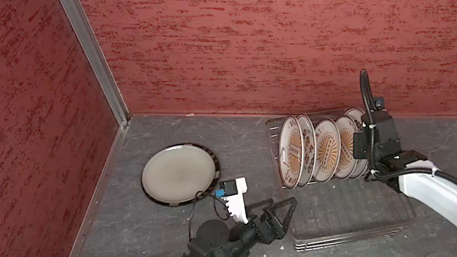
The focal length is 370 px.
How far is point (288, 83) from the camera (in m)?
1.17
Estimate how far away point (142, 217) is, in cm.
100.0
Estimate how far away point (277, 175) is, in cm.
106.8
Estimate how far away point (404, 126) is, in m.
1.24
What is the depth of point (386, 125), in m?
0.73
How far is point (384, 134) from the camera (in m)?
0.73
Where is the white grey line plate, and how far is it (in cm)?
(177, 174), 106.3 cm
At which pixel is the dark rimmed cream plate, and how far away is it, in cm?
(177, 174), 106.2 cm
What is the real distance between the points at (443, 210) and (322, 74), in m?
0.65
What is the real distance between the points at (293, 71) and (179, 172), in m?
0.46
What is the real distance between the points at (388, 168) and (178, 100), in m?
0.80
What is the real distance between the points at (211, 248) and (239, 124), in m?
0.67
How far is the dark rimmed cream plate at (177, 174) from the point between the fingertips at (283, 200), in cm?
40.7
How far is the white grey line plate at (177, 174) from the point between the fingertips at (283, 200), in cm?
40.8
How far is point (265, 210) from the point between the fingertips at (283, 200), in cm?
10.3
